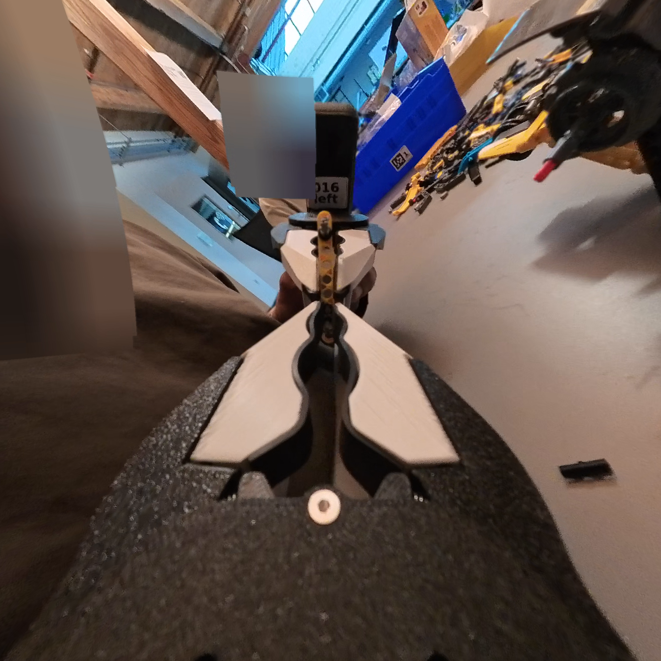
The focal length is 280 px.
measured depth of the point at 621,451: 10.9 centimeters
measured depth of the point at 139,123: 397.7 centimeters
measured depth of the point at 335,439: 24.5 centimeters
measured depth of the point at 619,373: 12.5 centimeters
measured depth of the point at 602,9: 8.3 centimeters
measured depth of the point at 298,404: 7.8 centimeters
